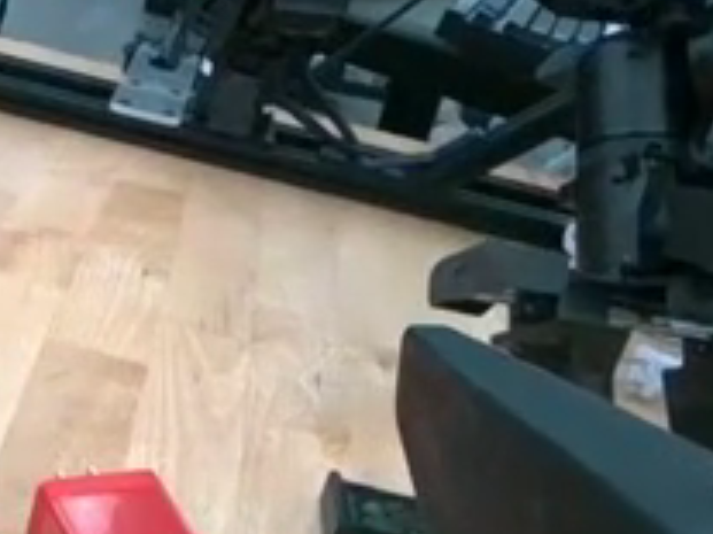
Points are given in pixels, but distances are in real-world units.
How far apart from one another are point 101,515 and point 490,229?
483 millimetres

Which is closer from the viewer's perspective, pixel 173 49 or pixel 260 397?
pixel 260 397

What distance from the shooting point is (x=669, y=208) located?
0.48 m

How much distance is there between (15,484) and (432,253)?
38.7 centimetres

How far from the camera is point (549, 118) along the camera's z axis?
785 millimetres

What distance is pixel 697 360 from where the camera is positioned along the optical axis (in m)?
0.52

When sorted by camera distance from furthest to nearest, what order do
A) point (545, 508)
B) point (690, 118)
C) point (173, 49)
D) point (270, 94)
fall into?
1. point (173, 49)
2. point (270, 94)
3. point (690, 118)
4. point (545, 508)

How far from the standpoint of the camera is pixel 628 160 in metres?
0.49

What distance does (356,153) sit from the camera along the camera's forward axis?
80.5 cm

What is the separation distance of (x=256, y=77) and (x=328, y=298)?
8.19 inches

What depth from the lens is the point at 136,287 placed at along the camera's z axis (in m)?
0.57

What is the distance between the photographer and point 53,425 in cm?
44.2

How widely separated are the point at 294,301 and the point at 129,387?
0.15 metres

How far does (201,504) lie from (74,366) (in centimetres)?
9.5

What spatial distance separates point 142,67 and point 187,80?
0.122ft

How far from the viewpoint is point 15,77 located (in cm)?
78.6

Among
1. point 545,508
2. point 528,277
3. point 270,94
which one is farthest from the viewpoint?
point 270,94

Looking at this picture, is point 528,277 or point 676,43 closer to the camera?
point 528,277

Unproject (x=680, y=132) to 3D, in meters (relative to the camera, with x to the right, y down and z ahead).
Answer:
(0.129, -0.057, 0.501)

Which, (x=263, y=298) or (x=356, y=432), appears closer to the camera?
(x=356, y=432)

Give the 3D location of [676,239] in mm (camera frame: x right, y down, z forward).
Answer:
(119, -12, 474)

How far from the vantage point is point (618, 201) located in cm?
48.9

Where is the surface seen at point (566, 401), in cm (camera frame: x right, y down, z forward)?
(1.5, 1.0, 9.4)
